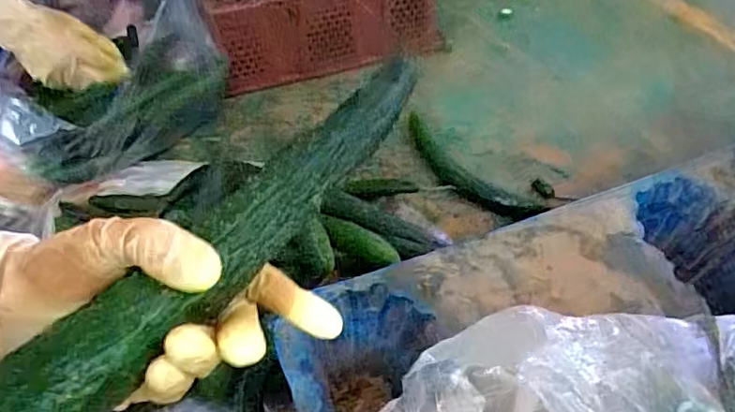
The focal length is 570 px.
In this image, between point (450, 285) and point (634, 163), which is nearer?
point (450, 285)

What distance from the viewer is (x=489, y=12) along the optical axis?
53.14 inches

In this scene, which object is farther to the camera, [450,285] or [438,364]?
[450,285]

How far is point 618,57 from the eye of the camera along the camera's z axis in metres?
1.104

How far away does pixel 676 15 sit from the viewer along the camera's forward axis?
127.9cm

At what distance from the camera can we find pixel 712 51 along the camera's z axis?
1207 mm

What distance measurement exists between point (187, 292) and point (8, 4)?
56.0 centimetres

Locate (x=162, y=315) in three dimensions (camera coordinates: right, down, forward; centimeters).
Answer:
(-8.2, 4.4, 22.6)

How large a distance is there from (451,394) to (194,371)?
29.3 cm

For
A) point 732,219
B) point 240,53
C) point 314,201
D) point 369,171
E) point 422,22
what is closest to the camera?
point 314,201

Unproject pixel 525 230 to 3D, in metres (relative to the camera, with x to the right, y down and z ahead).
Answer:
(0.180, 0.028, 0.644)

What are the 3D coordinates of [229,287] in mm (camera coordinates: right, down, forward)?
(-61, 36, 248)

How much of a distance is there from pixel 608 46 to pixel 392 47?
0.436 m

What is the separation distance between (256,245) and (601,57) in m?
1.039

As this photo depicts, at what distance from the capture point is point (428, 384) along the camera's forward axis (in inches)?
18.41

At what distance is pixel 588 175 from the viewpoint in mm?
936

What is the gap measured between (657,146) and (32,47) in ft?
2.914

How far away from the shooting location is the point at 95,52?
66.4 centimetres

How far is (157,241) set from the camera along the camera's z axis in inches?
8.92

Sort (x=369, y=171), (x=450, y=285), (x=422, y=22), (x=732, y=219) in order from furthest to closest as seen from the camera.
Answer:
(x=422, y=22), (x=369, y=171), (x=732, y=219), (x=450, y=285)

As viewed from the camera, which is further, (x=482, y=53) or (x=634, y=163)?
(x=482, y=53)

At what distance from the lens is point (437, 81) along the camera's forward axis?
1.093 metres

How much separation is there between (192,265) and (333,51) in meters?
0.942
